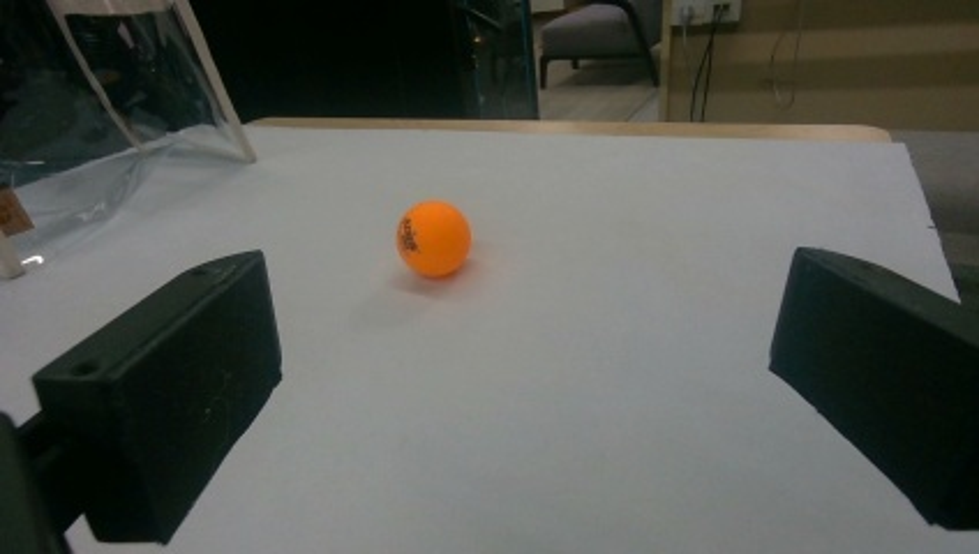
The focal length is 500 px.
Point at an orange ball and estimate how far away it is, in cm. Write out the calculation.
Position in the image: (435, 238)
Endpoints: (432, 201), (432, 278)
Size in pixels = 278 - 201 = 77 px
Real size ≈ 4.0 cm
Depth = focal length · real size / size in pixels = 500 · 4.0 / 77 = 26.0 cm
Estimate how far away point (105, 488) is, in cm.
5.7
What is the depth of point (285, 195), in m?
0.421
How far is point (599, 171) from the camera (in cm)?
36.8
